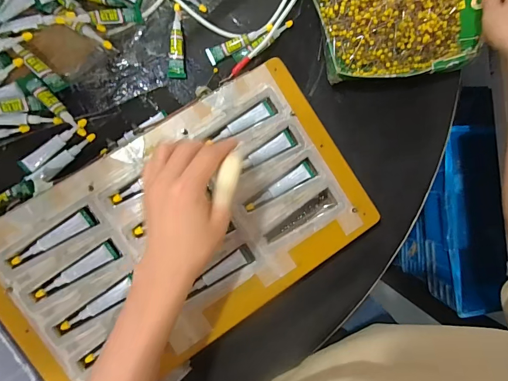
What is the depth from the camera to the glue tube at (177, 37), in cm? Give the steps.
Opposite edges: (177, 4), (176, 79)
Actual size parallel to the image plane ≈ 8.8 cm
Apparent size = sqrt((177 - 176)^2 + (79 - 4)^2) = 75 px
Focal length ≈ 350 px
Depth = focal length * actual size / apparent size = 350 * 8.8 / 75 = 41.1 cm
